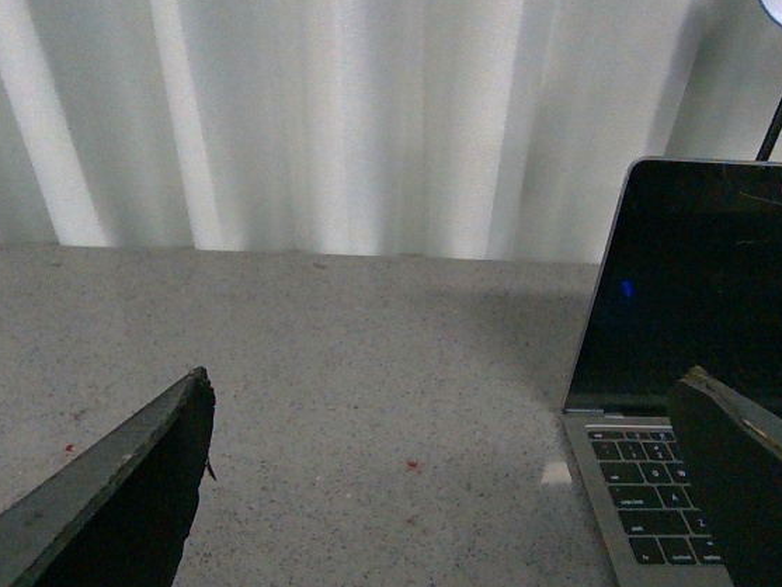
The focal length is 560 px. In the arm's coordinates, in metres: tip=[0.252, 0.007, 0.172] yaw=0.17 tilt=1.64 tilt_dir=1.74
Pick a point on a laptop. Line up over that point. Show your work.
Laptop: at (701, 348)
Where the gripper would land: below the image
Gap right in the image ≈ 0.218 m
Gap up in the image ≈ 0.251 m
Image right, in the arm's axes = (cos(yaw), sin(yaw)) = (cos(0.17), sin(0.17)) = (0.986, 0.169)
Image up, in the arm's axes = (-sin(yaw), cos(yaw)) = (-0.169, 0.986)
Move = gap right × image right + gap up × image up = 0.218 × (0.986, 0.169) + 0.251 × (-0.169, 0.986) = (0.173, 0.284) m
Target = tip + move = (0.252, 0.007) + (0.173, 0.284) = (0.425, 0.291) m
Distance to move = √(0.173² + 0.284²) = 0.333 m
Lined up before moving (within 0.02 m)? 0.333 ≥ 0.02, so no
